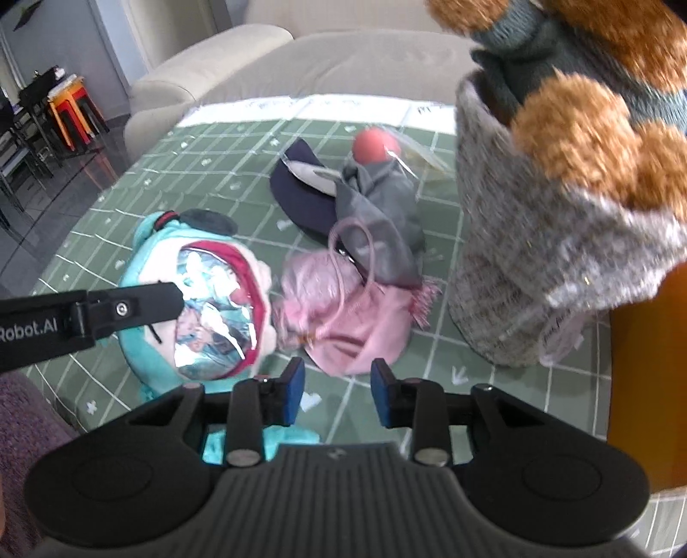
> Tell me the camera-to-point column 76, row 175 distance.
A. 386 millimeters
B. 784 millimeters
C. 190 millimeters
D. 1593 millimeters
D
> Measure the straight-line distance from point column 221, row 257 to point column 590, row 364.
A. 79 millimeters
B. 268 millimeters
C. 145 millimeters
B
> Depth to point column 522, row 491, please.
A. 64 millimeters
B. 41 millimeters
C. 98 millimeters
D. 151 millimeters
B
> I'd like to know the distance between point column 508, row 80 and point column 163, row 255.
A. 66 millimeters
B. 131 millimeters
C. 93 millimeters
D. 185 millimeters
D
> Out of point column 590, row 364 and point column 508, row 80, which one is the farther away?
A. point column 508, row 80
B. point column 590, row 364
B
